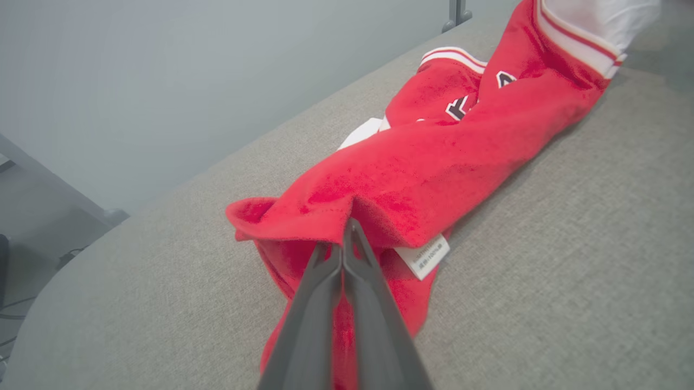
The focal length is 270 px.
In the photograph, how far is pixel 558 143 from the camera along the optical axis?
0.19 meters

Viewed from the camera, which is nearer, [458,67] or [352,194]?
[352,194]

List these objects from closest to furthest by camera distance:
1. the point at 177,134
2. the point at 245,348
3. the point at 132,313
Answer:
the point at 245,348 → the point at 132,313 → the point at 177,134

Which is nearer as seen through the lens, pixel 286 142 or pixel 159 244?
pixel 159 244

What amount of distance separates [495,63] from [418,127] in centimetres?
12.7

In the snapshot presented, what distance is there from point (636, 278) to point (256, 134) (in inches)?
23.95

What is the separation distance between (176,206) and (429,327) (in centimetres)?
27.5

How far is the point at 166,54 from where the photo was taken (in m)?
0.42

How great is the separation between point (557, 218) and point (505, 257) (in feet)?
0.14

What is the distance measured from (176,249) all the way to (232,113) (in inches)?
14.97

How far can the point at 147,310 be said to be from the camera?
20.1cm

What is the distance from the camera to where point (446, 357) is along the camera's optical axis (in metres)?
0.13

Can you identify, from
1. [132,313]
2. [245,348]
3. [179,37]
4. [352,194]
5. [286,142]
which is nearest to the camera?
[352,194]

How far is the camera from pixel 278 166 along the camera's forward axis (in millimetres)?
278

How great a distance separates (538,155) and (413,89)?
10.4 cm

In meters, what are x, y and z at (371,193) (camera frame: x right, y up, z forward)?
(0.013, -0.002, 0.133)

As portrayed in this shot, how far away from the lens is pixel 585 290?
132mm

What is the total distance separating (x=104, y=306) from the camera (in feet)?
0.73

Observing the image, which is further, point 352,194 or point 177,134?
point 177,134

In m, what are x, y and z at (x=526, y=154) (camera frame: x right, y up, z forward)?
(0.112, 0.022, 0.163)

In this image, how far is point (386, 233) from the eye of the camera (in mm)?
125

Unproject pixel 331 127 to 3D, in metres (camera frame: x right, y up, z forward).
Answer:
(-0.015, 0.070, 0.299)

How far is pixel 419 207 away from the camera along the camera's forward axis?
0.445 feet
